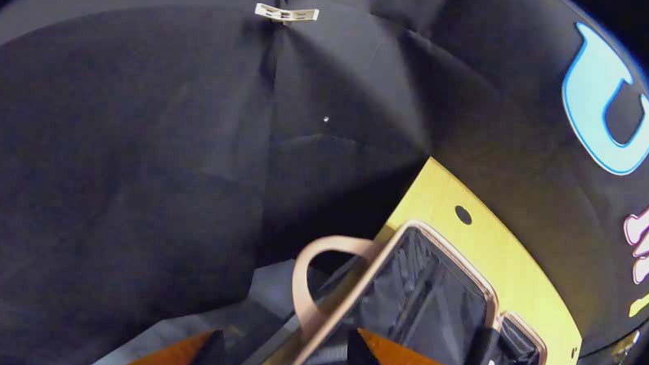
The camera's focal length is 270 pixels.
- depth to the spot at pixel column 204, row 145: 15 inches
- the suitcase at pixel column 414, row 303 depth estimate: 11 inches
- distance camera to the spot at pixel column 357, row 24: 16 inches
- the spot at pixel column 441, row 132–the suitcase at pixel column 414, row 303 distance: 19 inches
